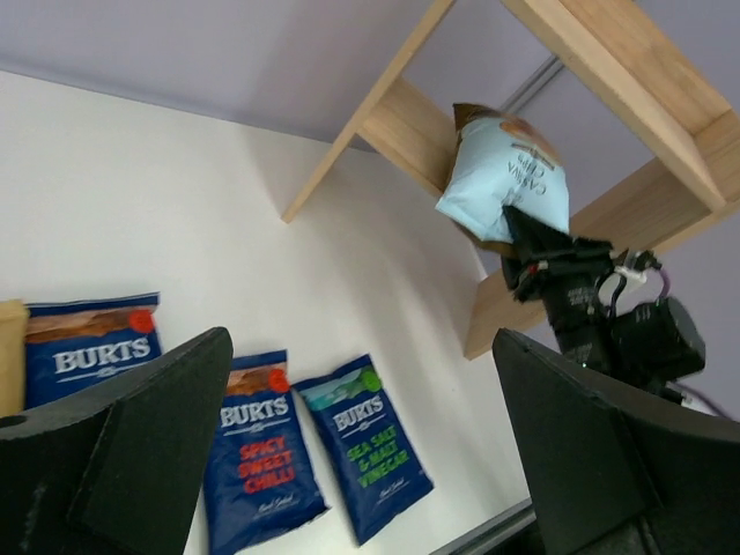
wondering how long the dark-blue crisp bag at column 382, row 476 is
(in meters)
Around 0.187 meters, longest side.
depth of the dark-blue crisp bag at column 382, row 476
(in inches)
Close to 21.2 inches.
